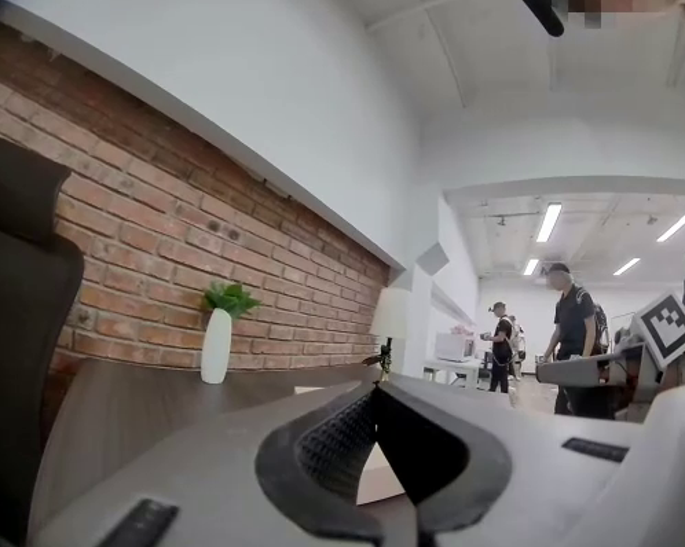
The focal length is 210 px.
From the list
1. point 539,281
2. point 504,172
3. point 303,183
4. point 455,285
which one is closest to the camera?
point 303,183

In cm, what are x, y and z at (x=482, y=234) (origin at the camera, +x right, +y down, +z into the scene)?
(284.3, -82.7, 364.0)

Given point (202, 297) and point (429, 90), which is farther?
point (429, 90)

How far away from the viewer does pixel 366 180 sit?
106.8 centimetres

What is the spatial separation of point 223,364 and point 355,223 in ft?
2.558

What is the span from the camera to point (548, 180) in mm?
1019

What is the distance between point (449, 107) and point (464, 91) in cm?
23.2

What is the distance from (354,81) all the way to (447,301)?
2552 mm

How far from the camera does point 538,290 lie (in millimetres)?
4149

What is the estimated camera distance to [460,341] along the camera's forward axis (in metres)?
1.657

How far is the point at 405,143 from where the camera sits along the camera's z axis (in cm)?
148.0

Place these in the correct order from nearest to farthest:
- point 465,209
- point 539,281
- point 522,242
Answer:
point 465,209 < point 522,242 < point 539,281

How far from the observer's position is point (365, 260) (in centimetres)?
127.8

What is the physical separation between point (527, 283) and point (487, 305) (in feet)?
4.332

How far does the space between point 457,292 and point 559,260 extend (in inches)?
148.81

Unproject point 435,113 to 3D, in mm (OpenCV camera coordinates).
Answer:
(927, -1727, 1742)

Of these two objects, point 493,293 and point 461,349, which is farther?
point 493,293

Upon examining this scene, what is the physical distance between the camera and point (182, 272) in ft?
1.839

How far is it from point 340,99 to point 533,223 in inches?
157.66

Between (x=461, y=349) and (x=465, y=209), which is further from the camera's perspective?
(x=465, y=209)

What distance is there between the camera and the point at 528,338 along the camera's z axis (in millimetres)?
4014

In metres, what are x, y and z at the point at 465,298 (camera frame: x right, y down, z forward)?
(2.270, 0.480, 3.415)

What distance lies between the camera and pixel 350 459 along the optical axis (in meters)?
0.078
